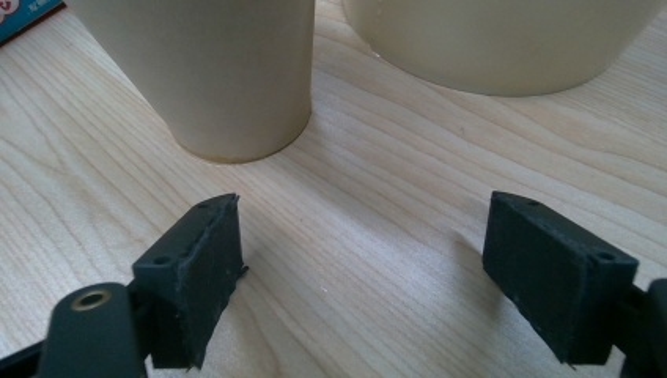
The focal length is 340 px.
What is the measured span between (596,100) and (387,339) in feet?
0.417

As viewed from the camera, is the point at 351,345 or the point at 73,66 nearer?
the point at 351,345

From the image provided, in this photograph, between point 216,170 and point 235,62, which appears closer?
point 235,62

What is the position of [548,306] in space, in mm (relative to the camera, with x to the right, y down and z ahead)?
(43, 24, 69)

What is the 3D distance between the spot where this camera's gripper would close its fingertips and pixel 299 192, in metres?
0.021

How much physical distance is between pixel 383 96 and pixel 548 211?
7.9 centimetres

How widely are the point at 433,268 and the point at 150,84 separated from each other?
0.313 feet

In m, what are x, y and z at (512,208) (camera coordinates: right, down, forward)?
(0.042, 0.005, 0.079)

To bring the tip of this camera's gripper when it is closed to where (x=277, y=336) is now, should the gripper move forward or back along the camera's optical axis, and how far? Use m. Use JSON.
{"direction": "back", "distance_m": 0.019}

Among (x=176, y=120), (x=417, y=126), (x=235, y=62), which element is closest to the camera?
(x=235, y=62)

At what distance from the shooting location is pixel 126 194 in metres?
0.115

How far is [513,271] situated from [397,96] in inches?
3.26

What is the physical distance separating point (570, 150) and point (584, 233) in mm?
73

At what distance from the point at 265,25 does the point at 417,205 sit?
71 mm

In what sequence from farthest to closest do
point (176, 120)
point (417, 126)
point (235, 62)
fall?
point (417, 126), point (176, 120), point (235, 62)

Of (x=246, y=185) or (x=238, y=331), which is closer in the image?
(x=238, y=331)

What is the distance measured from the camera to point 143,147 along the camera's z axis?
12.5 cm

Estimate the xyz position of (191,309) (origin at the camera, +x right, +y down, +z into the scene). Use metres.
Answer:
(-0.026, 0.022, 0.062)

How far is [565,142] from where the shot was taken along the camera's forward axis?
0.126 m

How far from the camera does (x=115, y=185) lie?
117 millimetres

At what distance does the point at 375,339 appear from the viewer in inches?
3.69

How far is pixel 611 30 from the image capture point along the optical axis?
118 millimetres

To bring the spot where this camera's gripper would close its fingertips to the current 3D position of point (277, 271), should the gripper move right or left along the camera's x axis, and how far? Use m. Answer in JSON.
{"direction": "left", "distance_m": 0.025}

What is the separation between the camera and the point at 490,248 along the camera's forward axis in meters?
0.095

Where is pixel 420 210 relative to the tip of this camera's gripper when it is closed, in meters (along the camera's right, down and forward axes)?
(0.020, 0.001, 0.001)

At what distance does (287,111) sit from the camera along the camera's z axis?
0.365 feet

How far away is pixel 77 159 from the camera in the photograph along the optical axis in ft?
0.400
